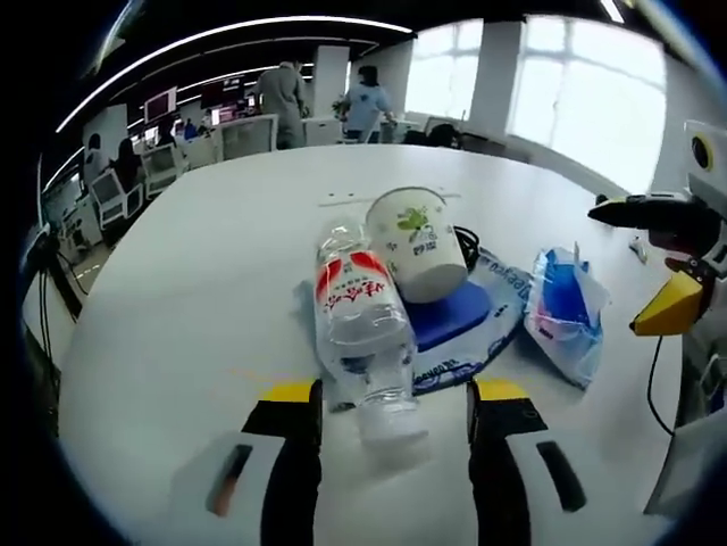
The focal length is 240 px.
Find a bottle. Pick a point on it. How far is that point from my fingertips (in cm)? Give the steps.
Where the fingertips would meet: at (382, 374), depth ≈ 12.4 cm
Bottle: at (365, 334), depth ≈ 12.3 cm
Forward = object depth − fingertip depth = 12.3 − 12.4 = -0.1 cm
Right of the fingertips ≈ -0.9 cm
Down from the fingertips ≈ -2.2 cm
Total distance = √(forward² + right² + down²) = √((-0.1)² + (-0.9)² + (-2.2)²) = 2.4 cm
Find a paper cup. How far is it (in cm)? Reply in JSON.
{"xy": [410, 230], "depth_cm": 17.5}
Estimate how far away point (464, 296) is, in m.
0.212
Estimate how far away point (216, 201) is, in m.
0.365
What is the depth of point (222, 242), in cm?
26.2
